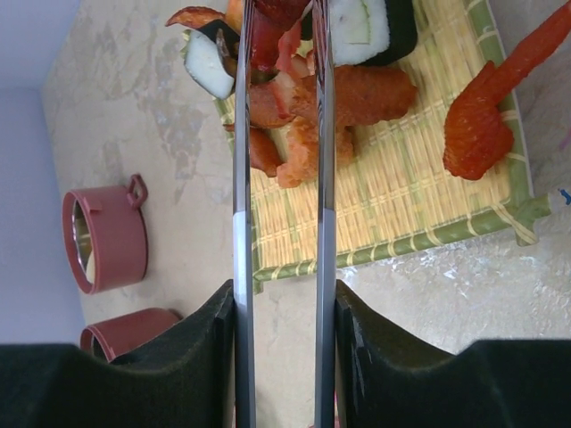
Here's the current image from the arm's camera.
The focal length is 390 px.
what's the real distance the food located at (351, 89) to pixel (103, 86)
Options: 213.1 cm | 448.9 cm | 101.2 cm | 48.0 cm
48.0 cm
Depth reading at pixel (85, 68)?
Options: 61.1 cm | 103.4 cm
61.1 cm
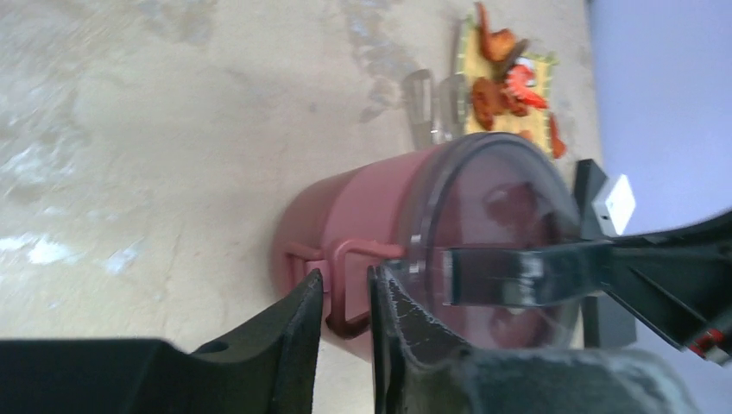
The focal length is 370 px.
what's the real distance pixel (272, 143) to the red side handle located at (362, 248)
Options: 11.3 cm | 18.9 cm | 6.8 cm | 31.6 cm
18.9 cm
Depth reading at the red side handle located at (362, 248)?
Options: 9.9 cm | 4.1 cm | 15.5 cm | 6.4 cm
15.5 cm
